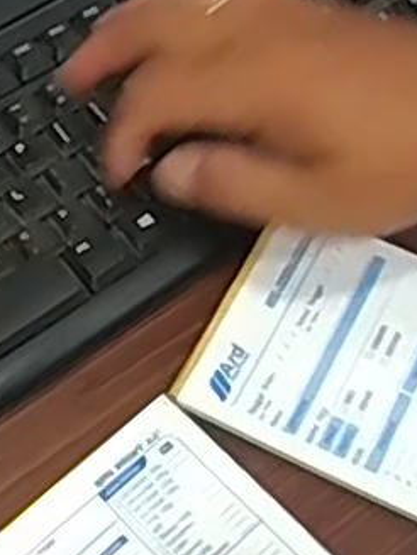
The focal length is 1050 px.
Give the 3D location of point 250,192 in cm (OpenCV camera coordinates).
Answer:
(1.5, -3.0, 37.3)

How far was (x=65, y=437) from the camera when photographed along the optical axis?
40.4 centimetres

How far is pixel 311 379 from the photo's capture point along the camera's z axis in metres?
0.410

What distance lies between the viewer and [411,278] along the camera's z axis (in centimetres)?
43.6

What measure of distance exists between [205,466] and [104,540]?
0.154 ft

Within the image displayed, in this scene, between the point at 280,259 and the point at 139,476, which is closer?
the point at 139,476

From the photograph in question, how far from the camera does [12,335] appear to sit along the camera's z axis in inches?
16.18

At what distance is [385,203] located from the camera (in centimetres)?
36.9

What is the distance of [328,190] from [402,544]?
13.2cm

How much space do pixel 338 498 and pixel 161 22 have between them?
18.7 centimetres

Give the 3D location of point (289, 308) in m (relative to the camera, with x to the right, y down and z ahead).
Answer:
(0.033, 0.013, 0.428)

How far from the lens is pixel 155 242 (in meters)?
0.432

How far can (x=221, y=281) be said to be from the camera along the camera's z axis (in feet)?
1.410

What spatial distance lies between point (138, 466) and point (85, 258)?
88mm

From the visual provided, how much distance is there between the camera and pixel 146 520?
38.3cm

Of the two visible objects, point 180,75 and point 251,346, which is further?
point 251,346

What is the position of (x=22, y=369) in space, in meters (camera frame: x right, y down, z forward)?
(-0.073, 0.036, 0.409)

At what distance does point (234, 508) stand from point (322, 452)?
0.131 ft

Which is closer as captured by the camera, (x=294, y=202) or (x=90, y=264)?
(x=294, y=202)

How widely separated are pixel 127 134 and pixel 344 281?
11.1cm

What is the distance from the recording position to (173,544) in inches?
14.92
